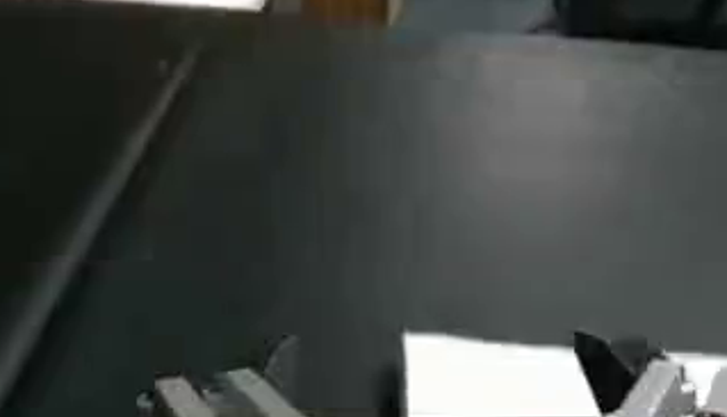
The point at (292, 108) has a depth from the camera of 0.512 m.
Comparing the point at (162, 368) with the point at (165, 110), the nearer to the camera is the point at (162, 368).
Checking the point at (582, 292) against the point at (340, 178), the one with less depth is the point at (582, 292).
Of the two, the point at (495, 249) and the point at (425, 333), the farther is the point at (495, 249).
